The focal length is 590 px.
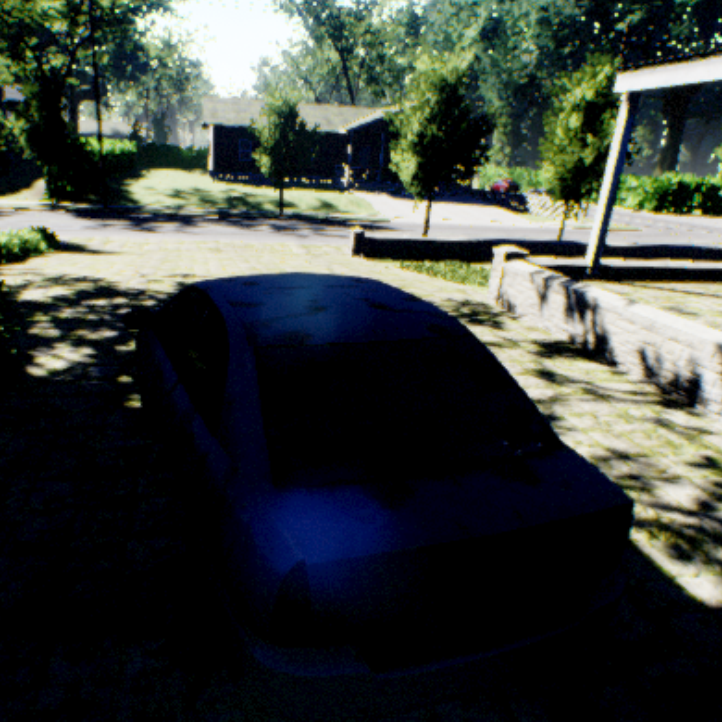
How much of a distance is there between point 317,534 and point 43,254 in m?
17.4

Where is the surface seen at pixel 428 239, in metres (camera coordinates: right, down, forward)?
(2.34, -4.31, 22.11)

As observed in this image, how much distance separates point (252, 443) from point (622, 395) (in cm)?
589

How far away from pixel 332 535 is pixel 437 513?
0.44 m

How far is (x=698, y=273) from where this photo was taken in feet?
40.4

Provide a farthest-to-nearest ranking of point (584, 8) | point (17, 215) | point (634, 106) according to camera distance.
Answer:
point (584, 8), point (17, 215), point (634, 106)

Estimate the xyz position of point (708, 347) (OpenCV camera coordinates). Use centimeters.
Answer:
(374, -12, 683)

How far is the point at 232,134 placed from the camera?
4808 cm

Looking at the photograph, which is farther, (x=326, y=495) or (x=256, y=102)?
(x=256, y=102)

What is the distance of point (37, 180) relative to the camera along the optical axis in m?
39.5

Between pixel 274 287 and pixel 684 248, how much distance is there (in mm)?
25326

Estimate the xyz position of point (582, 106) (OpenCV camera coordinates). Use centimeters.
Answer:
(842, -974, 2462)

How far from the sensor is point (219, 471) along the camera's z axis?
258 centimetres

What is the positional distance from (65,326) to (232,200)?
3209cm

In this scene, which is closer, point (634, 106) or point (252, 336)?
point (252, 336)

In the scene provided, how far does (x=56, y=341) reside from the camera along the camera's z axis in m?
7.39

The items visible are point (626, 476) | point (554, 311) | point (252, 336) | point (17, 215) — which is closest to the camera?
point (252, 336)

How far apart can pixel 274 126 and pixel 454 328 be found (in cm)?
3092

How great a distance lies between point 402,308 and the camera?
3504mm

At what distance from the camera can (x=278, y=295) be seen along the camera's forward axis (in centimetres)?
352

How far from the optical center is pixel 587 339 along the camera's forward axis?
8.84 metres

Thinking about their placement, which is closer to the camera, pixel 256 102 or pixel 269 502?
pixel 269 502

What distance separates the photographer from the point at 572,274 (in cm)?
1163
